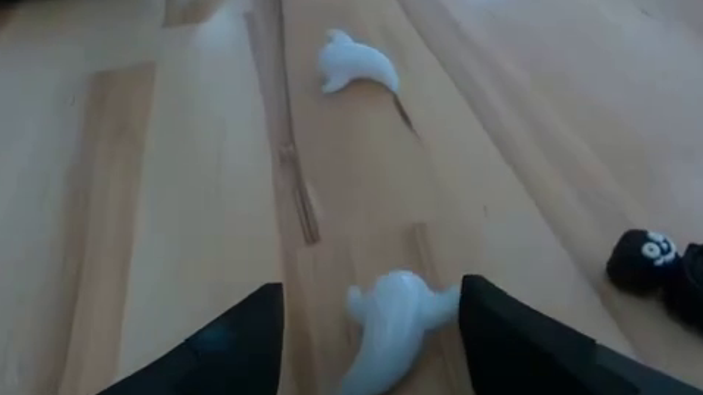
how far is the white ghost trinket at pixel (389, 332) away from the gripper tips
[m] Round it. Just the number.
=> 0.01
